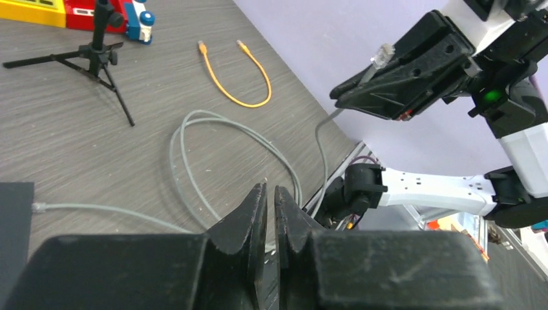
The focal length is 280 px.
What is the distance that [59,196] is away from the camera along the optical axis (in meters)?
0.366

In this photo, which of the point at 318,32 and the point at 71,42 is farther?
the point at 318,32

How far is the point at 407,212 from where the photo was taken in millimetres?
818

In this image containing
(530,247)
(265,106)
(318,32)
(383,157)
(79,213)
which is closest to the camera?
(79,213)

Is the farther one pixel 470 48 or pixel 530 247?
pixel 530 247

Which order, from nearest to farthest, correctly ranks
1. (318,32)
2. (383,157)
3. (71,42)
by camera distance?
(71,42)
(318,32)
(383,157)

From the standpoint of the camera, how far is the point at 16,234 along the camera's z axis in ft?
1.006

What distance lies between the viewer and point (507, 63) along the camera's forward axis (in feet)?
0.995

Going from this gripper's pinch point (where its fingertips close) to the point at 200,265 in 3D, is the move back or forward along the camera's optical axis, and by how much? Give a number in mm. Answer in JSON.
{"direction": "back", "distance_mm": 112}

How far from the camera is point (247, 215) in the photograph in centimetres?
9.7

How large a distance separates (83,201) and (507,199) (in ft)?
2.163

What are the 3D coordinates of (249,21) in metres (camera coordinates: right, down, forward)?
(-0.074, -0.407, 0.836)

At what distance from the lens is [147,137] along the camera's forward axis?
47.5cm

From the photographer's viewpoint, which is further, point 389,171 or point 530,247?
point 530,247

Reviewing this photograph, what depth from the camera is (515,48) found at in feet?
0.925

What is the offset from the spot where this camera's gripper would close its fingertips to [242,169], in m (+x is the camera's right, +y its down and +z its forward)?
(-0.061, 0.007, 0.406)

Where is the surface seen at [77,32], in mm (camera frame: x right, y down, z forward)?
(-353, -224, 497)

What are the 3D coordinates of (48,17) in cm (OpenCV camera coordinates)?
(-37.7, -23.3, 46.2)

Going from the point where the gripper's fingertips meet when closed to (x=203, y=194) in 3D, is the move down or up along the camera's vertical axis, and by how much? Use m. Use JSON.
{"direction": "down", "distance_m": 0.048}

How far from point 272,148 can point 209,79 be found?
0.210 m

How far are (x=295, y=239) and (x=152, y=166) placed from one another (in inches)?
17.05

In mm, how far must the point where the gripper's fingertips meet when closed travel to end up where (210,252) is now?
109

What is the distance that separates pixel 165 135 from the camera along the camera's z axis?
0.497 metres

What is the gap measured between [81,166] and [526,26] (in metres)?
0.554

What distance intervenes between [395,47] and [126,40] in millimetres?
510

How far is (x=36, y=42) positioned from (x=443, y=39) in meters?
0.578

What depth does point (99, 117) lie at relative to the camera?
1.461 ft
